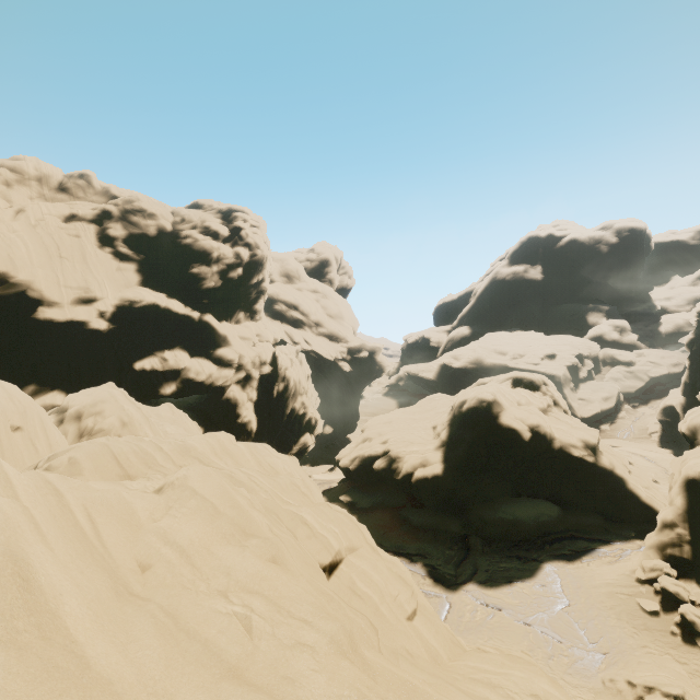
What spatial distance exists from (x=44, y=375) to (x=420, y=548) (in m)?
34.6

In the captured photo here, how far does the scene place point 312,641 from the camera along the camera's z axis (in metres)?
4.69

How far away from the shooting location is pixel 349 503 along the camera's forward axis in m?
35.1

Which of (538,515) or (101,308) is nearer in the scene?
(538,515)

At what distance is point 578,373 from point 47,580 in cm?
7336

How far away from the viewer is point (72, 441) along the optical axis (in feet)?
68.0

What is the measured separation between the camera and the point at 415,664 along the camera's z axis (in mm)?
9836

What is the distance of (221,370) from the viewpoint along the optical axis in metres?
38.1

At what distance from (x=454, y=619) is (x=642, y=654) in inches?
340

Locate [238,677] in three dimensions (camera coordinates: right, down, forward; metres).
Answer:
(-1.29, 3.81, 4.07)

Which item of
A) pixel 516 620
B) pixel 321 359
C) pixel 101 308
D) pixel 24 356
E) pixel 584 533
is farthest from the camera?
pixel 321 359

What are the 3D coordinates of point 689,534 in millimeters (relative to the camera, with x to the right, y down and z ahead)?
(19770, 10729, 20375)

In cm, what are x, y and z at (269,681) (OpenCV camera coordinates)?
(-93, 382, 403)

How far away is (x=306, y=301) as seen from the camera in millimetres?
71062

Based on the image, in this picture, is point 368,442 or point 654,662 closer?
point 654,662

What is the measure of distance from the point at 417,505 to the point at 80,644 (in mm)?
31499

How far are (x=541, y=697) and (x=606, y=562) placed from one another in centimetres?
1913

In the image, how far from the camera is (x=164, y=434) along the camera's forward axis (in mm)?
23516

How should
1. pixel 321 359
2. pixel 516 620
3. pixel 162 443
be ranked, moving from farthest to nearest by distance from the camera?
pixel 321 359 > pixel 516 620 > pixel 162 443

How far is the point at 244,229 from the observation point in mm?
47031

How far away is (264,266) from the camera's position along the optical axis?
157 ft

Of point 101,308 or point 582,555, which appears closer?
point 582,555

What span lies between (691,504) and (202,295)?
1781 inches
